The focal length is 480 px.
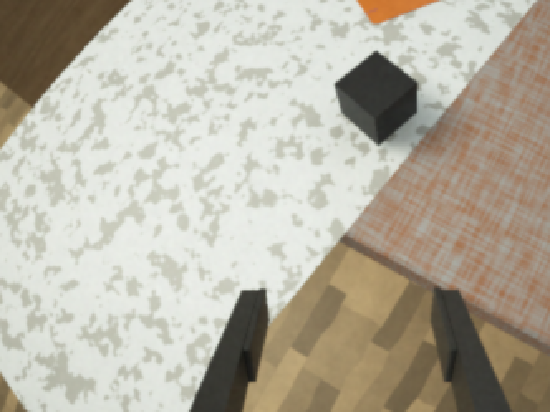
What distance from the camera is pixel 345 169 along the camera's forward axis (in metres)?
0.236

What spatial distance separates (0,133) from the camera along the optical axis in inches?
64.78

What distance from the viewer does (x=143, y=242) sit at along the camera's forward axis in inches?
9.92

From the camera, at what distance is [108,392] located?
229 millimetres

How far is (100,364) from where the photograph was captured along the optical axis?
0.773 feet

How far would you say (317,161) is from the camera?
24.1 centimetres

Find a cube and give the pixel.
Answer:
[376, 96]

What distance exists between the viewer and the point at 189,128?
0.269 m

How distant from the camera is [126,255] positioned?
0.252m
